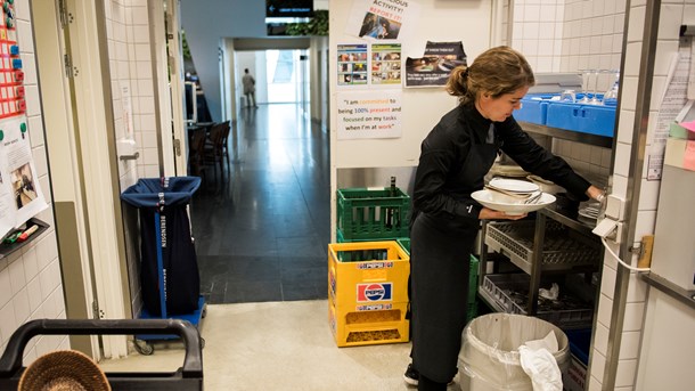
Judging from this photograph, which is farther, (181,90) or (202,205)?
(202,205)

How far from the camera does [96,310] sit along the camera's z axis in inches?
116

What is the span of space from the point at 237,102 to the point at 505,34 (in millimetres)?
16655

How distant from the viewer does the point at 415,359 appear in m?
2.50

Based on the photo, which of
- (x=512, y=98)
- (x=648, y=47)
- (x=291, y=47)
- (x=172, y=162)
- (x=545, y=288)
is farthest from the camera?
(x=291, y=47)

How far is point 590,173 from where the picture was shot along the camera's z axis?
9.64 feet

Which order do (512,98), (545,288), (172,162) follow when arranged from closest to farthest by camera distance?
(512,98), (545,288), (172,162)

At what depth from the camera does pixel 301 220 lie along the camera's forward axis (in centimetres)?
589

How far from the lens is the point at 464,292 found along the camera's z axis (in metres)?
2.38

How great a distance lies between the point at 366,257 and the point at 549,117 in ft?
5.02

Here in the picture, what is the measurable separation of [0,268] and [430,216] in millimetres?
1508

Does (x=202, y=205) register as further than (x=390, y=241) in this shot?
Yes

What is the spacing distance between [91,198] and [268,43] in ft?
52.1

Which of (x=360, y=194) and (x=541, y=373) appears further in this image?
(x=360, y=194)

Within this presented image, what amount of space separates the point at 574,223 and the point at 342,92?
5.70 feet

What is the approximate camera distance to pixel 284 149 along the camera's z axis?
11.3 meters

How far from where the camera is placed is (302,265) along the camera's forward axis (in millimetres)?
4578

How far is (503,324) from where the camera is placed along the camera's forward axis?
8.42 feet

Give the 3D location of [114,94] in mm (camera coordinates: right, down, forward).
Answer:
(-1254, -546, 2945)

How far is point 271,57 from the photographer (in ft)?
86.6

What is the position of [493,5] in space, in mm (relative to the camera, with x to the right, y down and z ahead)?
(943, -1226, 3525)

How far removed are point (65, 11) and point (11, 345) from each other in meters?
1.86

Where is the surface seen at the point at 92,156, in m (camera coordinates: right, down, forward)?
(-1.28, -0.19, 2.75)
